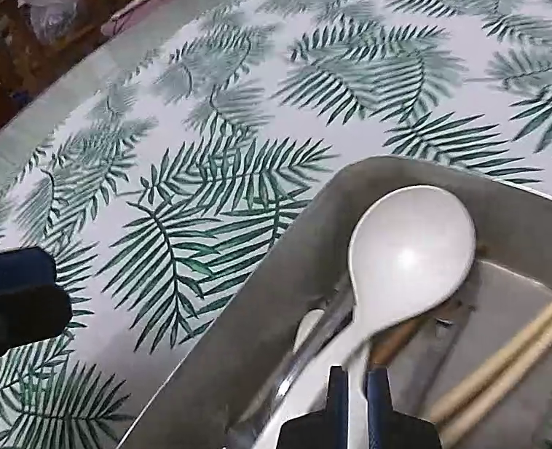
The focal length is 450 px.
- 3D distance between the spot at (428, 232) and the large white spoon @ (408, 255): 0.5 in
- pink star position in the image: not visible
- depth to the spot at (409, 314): 7.0 in
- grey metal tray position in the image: (226, 335)
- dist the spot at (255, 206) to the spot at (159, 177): 4.3 in
